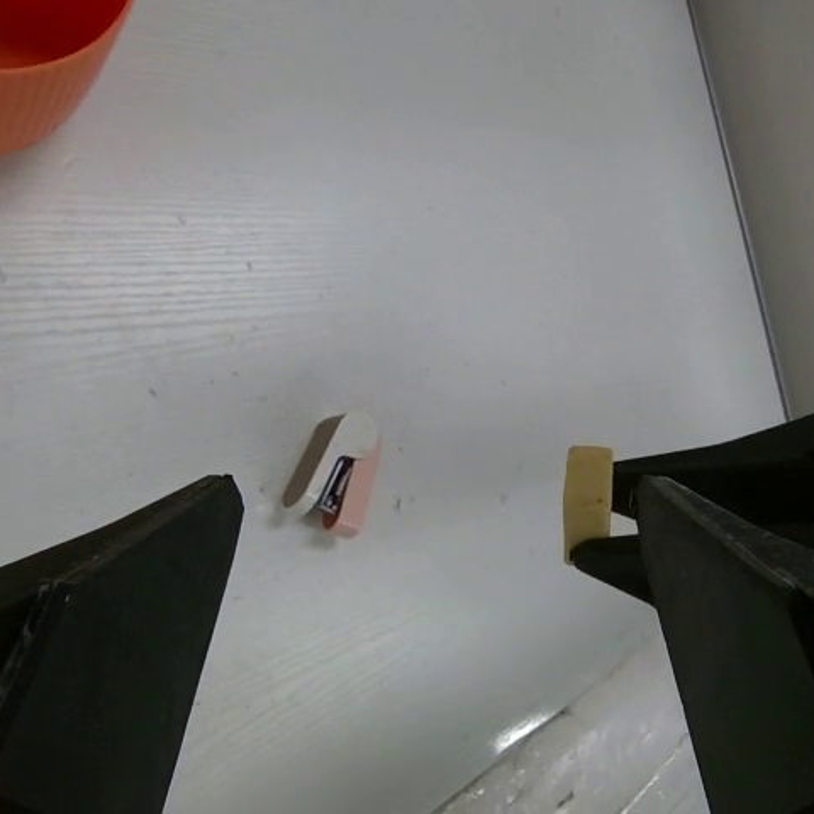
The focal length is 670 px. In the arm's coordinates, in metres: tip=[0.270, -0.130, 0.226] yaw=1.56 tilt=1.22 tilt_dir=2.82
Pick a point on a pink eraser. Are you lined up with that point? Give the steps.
Pink eraser: at (350, 518)
Where the gripper would land if lowered straight down: (159, 527)
Offset right in the image ~ 0.093 m
Offset up in the image ~ 0.006 m
Image right, in the arm's axes = (cos(yaw), sin(yaw)) = (cos(1.56), sin(1.56)) = (0.011, 1.000)
Image up, in the arm's axes = (-sin(yaw), cos(yaw)) = (-1.000, 0.011)
Move = offset right * image right + offset up * image up = 0.093 * (0.011, 1.000) + 0.006 * (-1.000, 0.011) = (-0.005, 0.093) m
New position = tip + move = (0.270, -0.130) + (-0.005, 0.093) = (0.265, -0.037) m
Length of the move = sqrt((-0.005)**2 + 0.093**2) = 0.093 m
Lined up (within 0.02 m)? 0.093 >= 0.02, so no
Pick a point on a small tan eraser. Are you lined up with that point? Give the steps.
Small tan eraser: at (587, 484)
Where the gripper would land if lowered straight down: (159, 527)
Offset right in the image ~ 0.050 m
Offset up in the image ~ 0.004 m
Image right, in the arm's axes = (cos(yaw), sin(yaw)) = (cos(1.56), sin(1.56)) = (0.011, 1.000)
Image up, in the arm's axes = (-sin(yaw), cos(yaw)) = (-1.000, 0.011)
Move = offset right * image right + offset up * image up = 0.050 * (0.011, 1.000) + 0.004 * (-1.000, 0.011) = (-0.003, 0.050) m
New position = tip + move = (0.270, -0.130) + (-0.003, 0.050) = (0.267, -0.080) m
Length of the move = sqrt((-0.003)**2 + 0.050**2) = 0.050 m
Lined up (within 0.02 m)? 0.050 >= 0.02, so no
